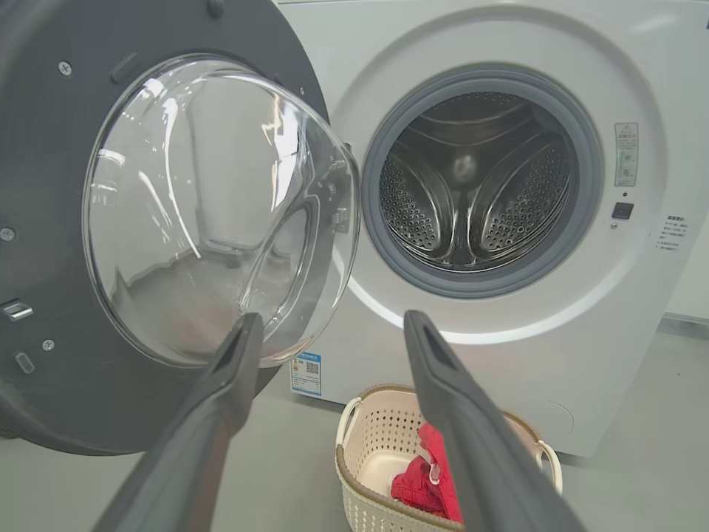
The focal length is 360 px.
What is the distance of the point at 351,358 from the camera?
25.80 inches

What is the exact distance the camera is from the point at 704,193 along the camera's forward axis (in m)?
0.459

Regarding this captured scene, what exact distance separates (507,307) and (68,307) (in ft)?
1.846

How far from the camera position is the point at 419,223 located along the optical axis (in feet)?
1.948

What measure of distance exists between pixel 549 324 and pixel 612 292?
0.311ft

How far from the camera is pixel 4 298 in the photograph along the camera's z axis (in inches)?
6.92

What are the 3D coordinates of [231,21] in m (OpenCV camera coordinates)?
(-0.094, -0.189, 0.274)

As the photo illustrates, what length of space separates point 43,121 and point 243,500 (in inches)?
20.91

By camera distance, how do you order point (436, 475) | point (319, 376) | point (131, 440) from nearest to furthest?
point (131, 440)
point (436, 475)
point (319, 376)

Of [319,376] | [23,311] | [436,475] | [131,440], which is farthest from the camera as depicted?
[319,376]

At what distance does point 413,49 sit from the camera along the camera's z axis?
0.469 metres

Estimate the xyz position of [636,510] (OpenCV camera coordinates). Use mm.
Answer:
(477, 412, 592)

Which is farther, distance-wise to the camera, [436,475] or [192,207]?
[436,475]

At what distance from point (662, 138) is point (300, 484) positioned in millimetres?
676

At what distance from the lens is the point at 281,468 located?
1.818ft

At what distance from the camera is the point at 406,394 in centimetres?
58.3

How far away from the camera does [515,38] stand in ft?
1.467

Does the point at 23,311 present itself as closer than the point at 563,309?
Yes

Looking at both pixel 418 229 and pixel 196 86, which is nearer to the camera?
pixel 196 86

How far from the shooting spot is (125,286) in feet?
0.767

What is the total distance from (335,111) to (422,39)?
0.137m

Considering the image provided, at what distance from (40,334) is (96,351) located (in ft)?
0.129

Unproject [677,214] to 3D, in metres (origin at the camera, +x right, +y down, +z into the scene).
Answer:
(0.414, -0.066, 0.476)
